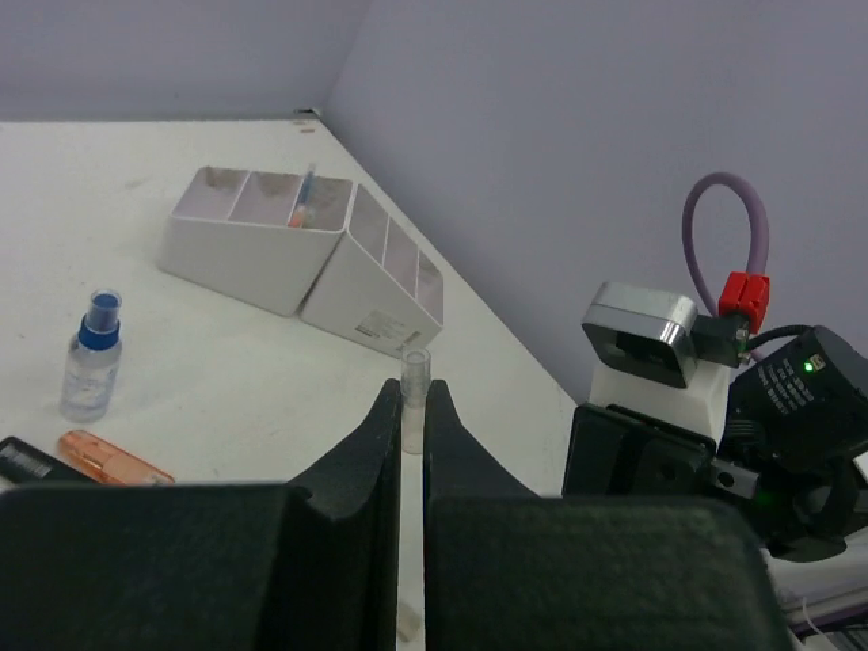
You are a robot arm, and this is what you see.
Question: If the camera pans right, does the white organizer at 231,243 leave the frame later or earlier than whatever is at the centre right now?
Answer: earlier

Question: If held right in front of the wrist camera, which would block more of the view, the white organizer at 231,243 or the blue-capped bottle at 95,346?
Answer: the white organizer

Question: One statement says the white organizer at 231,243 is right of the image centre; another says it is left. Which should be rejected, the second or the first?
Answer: the first

